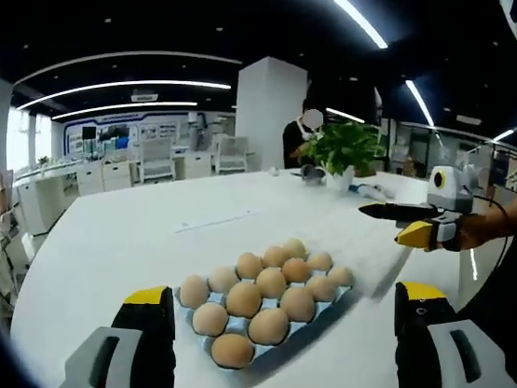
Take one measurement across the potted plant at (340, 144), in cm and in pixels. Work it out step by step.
True size ≈ 29.7 cm
Endpoints: (324, 126), (366, 172)
Size in pixels = √((366 − 324)² + (172 − 126)²) = 62 px
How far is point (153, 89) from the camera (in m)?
4.395
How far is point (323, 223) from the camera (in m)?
0.548
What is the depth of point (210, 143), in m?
3.339
